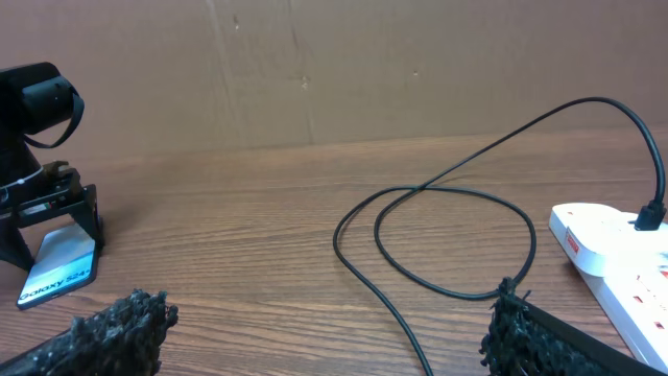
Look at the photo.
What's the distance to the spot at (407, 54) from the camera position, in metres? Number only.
0.550

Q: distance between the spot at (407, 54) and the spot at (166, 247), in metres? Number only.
0.460

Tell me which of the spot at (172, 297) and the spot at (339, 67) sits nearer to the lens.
spot at (172, 297)

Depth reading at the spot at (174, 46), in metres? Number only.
0.603

